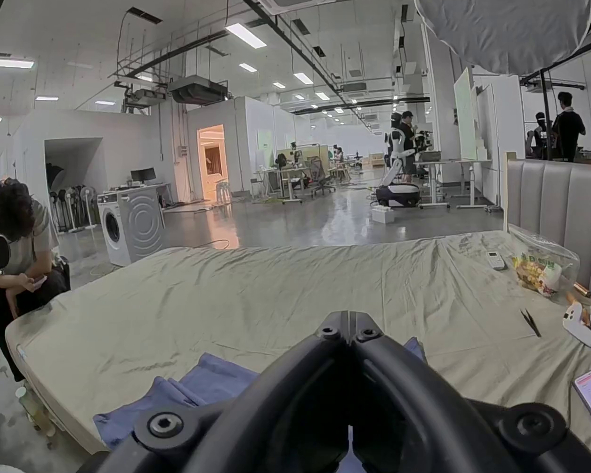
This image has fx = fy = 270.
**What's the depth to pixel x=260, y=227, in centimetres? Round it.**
about 420 cm

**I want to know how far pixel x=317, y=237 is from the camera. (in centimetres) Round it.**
about 320 cm

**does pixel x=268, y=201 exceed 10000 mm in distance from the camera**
no

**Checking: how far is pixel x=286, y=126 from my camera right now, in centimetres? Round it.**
about 785 cm

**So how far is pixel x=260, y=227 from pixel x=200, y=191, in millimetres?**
about 4558 mm

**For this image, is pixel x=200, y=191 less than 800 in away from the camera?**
yes

